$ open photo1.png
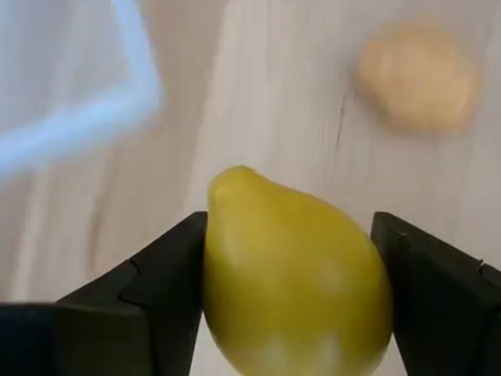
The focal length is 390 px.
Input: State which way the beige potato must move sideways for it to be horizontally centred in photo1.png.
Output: Left
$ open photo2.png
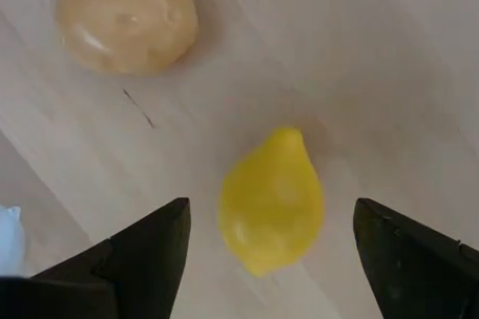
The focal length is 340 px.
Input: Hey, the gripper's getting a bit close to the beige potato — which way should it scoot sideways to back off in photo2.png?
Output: Right
